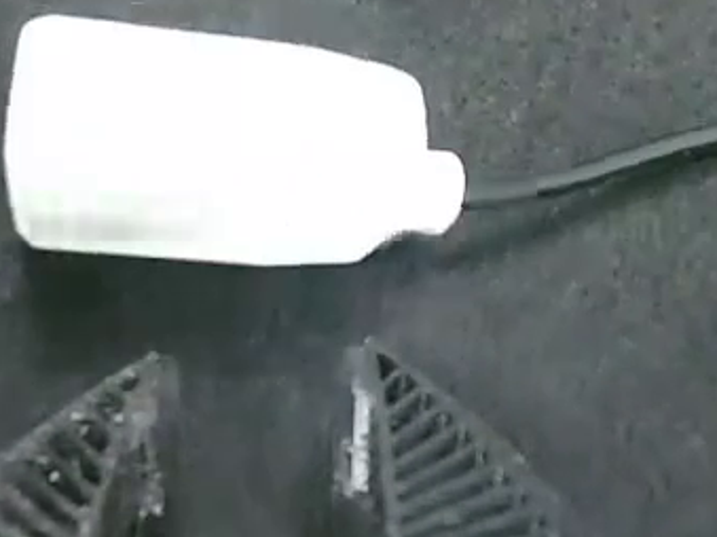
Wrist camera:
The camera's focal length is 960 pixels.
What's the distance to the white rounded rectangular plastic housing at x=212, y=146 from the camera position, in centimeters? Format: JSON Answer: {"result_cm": 11.1}
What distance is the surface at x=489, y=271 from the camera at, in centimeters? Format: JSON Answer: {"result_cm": 14.5}
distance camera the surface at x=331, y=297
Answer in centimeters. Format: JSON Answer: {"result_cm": 14.0}
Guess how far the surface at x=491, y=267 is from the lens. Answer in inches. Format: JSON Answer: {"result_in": 5.7}
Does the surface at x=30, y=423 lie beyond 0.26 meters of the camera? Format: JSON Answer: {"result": false}
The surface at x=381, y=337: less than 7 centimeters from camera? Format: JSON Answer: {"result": false}
